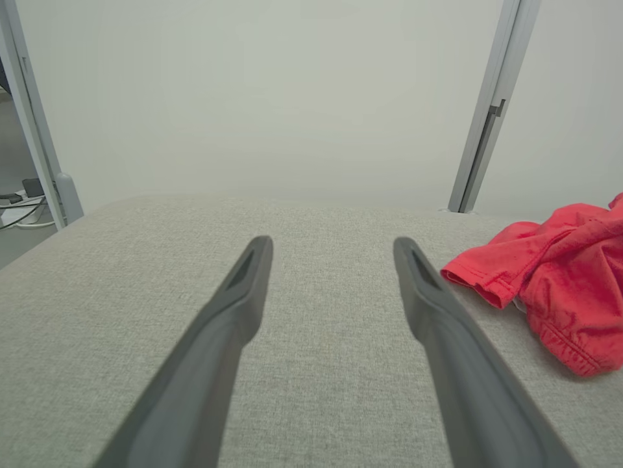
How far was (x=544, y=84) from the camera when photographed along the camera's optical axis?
0.588 meters

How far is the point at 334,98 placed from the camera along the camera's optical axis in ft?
2.169

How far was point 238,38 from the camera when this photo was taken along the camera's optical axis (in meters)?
0.629

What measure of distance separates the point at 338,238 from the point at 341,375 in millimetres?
177

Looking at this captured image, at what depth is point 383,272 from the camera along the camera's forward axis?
1.019 feet

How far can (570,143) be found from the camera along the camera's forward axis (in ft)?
2.089

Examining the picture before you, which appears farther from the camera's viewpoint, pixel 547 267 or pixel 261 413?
pixel 547 267

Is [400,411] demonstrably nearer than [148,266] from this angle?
Yes

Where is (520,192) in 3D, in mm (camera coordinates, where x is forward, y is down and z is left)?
(712, -98, -499)

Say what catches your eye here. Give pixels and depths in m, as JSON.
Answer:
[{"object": "gathered hem", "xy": [567, 351], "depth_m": 0.204}]

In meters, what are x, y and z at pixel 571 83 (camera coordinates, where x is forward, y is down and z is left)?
(0.578, -0.306, -0.526)

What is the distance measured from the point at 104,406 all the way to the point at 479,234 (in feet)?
1.320

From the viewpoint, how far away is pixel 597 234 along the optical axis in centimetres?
20.9

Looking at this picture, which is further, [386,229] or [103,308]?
[386,229]

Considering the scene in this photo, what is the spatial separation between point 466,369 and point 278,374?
180mm

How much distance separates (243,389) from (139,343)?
0.288ft

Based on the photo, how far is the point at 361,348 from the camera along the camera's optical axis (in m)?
0.236

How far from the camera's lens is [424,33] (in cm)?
57.8
